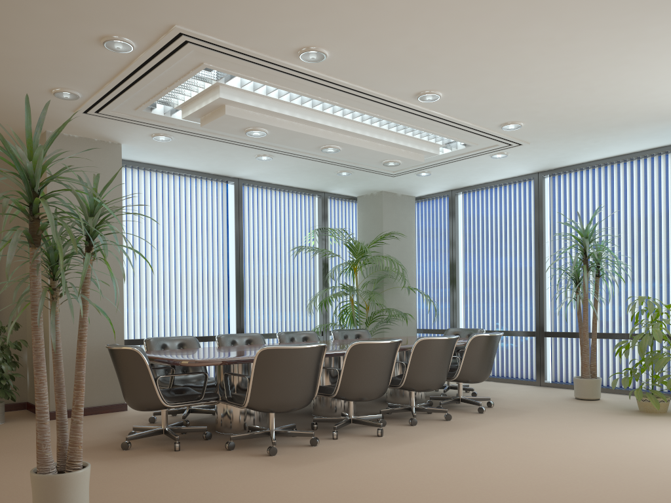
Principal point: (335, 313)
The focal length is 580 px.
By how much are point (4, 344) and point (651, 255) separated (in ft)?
25.6

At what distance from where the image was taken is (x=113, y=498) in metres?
3.48

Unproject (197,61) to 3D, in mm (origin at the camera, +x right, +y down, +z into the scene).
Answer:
(-1060, -1930, 4441)

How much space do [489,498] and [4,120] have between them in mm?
5653

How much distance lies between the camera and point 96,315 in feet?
21.0

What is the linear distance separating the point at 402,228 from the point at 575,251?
2.82m

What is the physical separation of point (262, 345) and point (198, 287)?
2266 millimetres

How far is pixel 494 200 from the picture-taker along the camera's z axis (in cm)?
885

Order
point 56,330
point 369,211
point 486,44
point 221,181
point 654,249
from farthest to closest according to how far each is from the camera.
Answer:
point 369,211, point 221,181, point 654,249, point 486,44, point 56,330

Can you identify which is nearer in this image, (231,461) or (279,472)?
(279,472)

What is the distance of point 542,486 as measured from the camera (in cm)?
362

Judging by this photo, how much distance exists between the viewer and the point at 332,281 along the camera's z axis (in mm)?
9619

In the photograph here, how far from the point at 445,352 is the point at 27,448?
3.79 m

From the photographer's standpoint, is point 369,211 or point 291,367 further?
point 369,211

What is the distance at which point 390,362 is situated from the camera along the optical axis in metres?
5.16

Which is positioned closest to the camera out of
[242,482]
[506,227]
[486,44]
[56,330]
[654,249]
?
[56,330]

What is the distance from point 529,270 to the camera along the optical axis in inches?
334

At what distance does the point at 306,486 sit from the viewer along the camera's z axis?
12.1ft

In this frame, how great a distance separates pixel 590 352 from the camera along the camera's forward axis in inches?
278

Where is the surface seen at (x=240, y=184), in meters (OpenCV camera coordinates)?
(-1.37, -1.86, 8.36)

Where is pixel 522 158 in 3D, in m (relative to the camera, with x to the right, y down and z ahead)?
(2.40, -1.99, 7.41)

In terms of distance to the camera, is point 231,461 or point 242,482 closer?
point 242,482

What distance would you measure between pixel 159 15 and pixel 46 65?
4.36 feet
